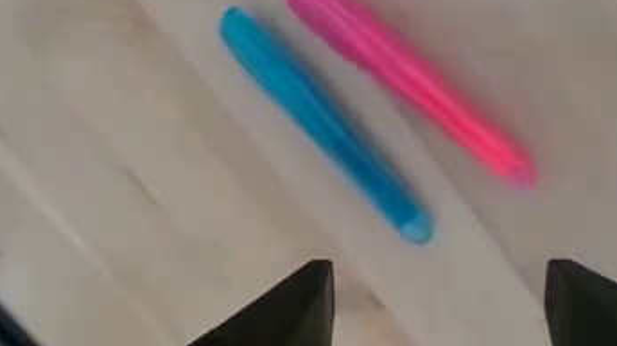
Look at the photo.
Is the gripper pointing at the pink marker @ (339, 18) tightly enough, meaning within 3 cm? No
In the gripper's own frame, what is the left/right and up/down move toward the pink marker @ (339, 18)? Left: 2.4 cm / up: 4.5 cm
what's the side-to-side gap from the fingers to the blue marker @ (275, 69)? Left: 4.4 cm
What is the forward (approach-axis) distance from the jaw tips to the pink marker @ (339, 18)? 6.7 cm
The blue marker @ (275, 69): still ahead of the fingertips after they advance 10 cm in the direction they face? No
